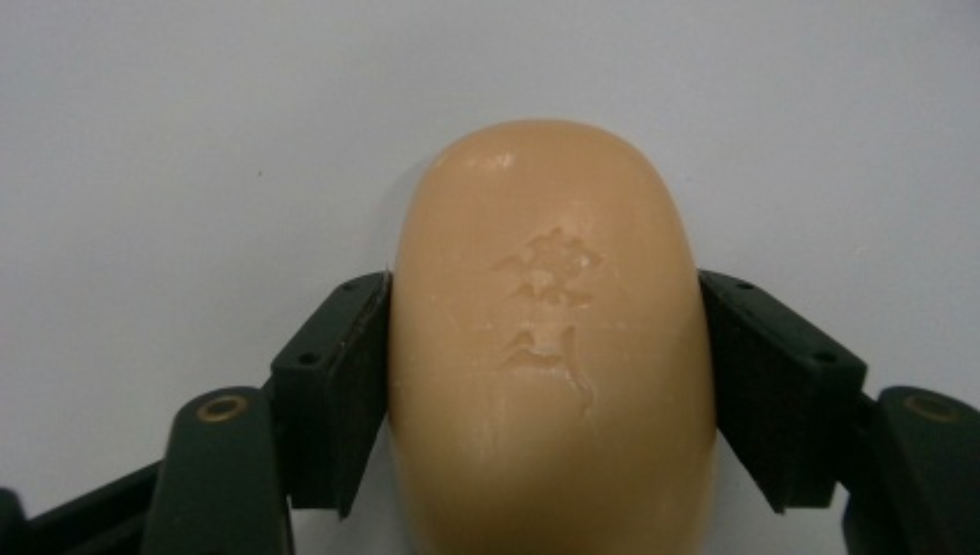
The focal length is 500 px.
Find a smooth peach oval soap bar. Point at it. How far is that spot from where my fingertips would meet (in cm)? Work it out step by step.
Where the fingertips would meet: at (533, 311), depth ≈ 11.4 cm
Smooth peach oval soap bar: at (553, 394), depth ≈ 7.1 cm
Forward = object depth - fingertip depth = 7.1 - 11.4 = -4.3 cm
Right of the fingertips ≈ -0.1 cm
Down from the fingertips ≈ 0.9 cm
Distance = √(forward² + right² + down²) = √((-4.3)² + (-0.1)² + 0.9²) = 4.4 cm
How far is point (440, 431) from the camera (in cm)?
7.2
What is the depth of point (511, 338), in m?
0.07
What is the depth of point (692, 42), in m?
0.14
